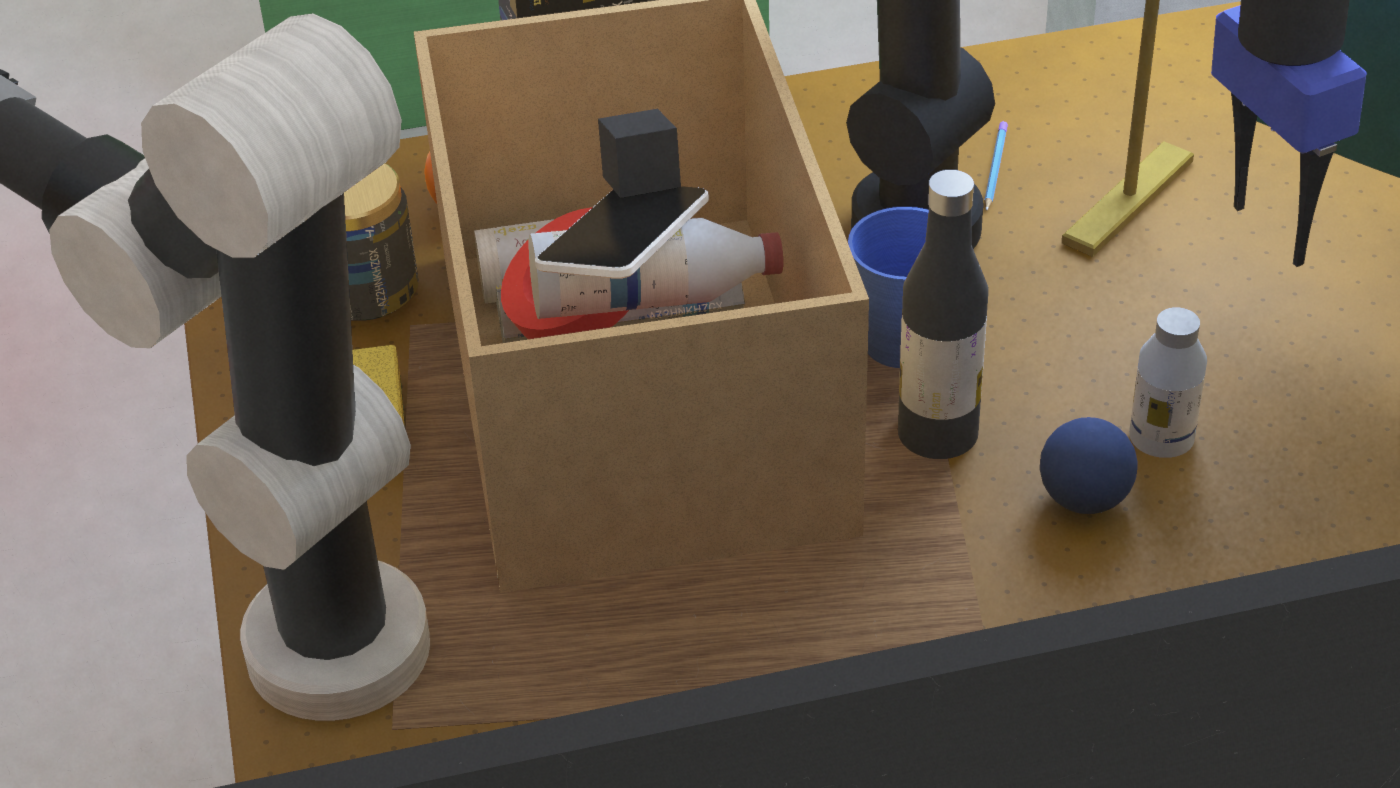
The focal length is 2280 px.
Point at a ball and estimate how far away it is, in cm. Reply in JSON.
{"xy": [1088, 465], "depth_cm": 158.3}
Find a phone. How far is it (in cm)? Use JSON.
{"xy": [621, 233], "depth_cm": 158.7}
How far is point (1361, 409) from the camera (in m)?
1.701
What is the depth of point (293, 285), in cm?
127.0
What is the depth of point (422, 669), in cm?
153.5
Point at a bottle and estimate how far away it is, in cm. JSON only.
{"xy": [1169, 386], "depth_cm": 162.3}
